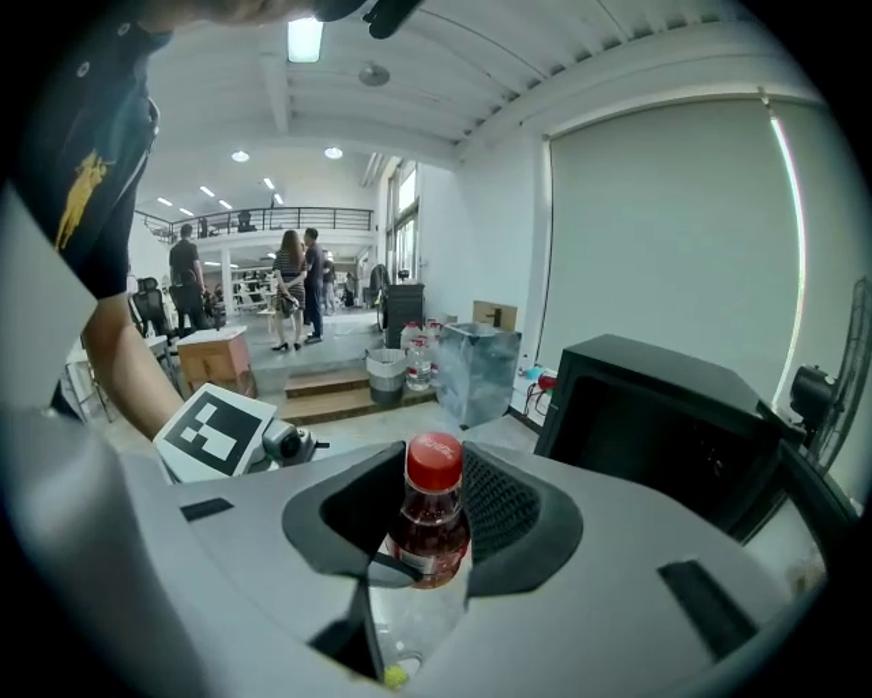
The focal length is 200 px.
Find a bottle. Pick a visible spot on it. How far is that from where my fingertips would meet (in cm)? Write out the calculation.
Where the fingertips would meet: pixel (423, 440), depth ≈ 10.7 cm
Bottle: pixel (418, 361), depth ≈ 201.1 cm
Ahead = object depth - fingertip depth = 201.1 - 10.7 = 190.4 cm
Right of the fingertips ≈ -16.7 cm
Down from the fingertips ≈ 12.8 cm
Straight-line distance = √(ahead² + right² + down²) = √(190.4² + (-16.7)² + 12.8²) = 191.6 cm
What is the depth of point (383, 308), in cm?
263.9
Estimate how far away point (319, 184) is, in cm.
500.2
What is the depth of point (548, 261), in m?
1.543
